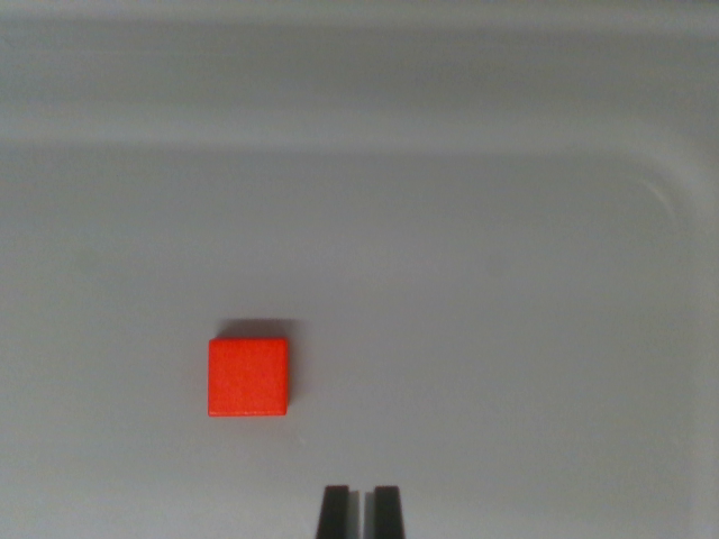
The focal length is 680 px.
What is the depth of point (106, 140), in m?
0.410
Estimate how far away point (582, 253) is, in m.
0.424
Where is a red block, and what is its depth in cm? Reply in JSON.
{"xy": [248, 367], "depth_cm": 39.5}
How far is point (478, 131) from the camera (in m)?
0.421
